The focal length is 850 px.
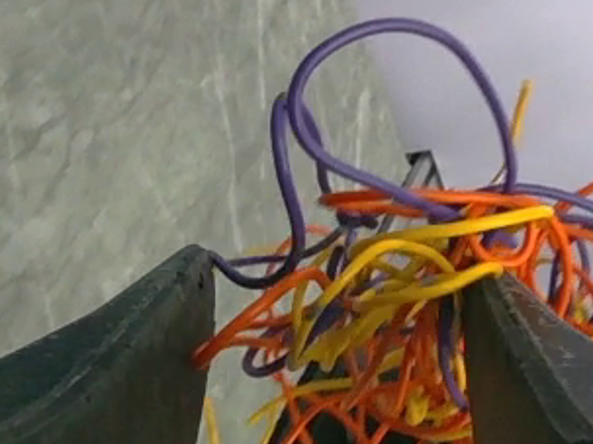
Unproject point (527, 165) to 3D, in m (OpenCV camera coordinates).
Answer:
(0.199, -0.049, 0.709)

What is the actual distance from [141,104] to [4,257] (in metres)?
0.112

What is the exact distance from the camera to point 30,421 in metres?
0.079

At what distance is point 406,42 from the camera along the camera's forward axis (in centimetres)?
69.0

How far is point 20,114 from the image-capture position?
1.108 ft

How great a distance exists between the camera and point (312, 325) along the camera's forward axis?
0.153m

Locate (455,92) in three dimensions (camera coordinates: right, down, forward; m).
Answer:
(0.135, -0.109, 0.701)

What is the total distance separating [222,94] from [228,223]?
72mm

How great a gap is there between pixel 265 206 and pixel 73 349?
1.283ft

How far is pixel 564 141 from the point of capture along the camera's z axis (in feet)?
2.250

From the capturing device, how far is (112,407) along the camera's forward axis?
0.097 meters

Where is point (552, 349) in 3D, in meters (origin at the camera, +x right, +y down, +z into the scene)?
(0.030, 0.015, 0.096)

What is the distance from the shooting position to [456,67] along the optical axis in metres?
0.690

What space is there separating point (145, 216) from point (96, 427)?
0.309 meters

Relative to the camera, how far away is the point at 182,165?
0.426m

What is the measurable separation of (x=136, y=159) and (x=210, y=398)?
120mm

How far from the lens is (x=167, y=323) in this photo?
0.121m
